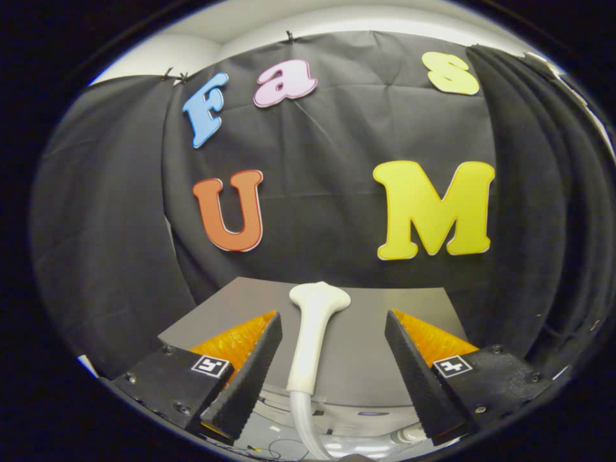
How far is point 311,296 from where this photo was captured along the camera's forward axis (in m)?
0.333

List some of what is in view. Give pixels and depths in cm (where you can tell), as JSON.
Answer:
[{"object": "translucent hose", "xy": [303, 424]}, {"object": "black booth cloth", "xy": [332, 160], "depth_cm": 54.3}]

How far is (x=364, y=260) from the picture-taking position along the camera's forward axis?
58.3cm

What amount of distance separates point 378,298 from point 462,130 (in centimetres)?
58.9

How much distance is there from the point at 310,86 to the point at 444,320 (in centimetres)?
76.7

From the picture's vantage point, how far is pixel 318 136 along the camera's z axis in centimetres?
53.5

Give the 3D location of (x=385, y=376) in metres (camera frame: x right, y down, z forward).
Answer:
(0.085, 0.203, 0.174)

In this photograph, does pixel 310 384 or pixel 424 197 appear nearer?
pixel 310 384

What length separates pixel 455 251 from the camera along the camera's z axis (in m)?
0.481

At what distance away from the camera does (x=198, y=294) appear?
81.5 centimetres

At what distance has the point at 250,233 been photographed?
0.667m

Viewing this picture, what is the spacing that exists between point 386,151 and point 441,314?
0.473m

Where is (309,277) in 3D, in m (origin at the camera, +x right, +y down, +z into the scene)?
(0.003, 0.170, 0.648)

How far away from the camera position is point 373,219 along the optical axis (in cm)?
54.9

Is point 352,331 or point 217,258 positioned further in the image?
point 217,258

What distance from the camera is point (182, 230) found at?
0.725 meters

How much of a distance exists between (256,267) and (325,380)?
1.797 ft

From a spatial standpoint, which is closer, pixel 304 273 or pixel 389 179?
pixel 389 179
